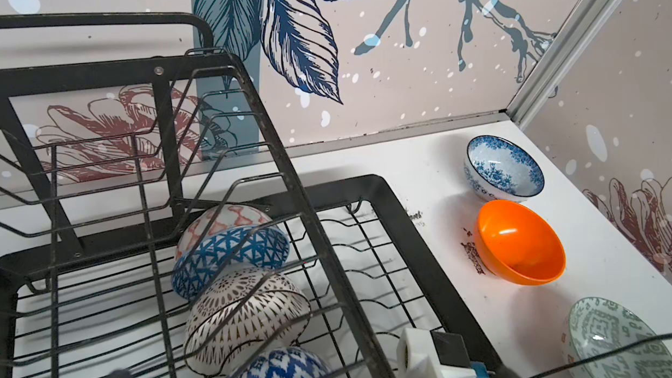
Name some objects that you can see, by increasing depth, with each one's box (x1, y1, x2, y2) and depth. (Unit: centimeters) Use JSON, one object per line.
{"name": "black white patterned bowl", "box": [184, 266, 310, 376], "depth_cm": 29.4}
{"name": "blue patterned bowl", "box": [172, 226, 290, 301], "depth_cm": 34.2}
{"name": "orange bowl", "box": [474, 200, 566, 285], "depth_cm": 49.4}
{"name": "blue white patterned bowl", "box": [464, 135, 545, 201], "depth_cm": 60.0}

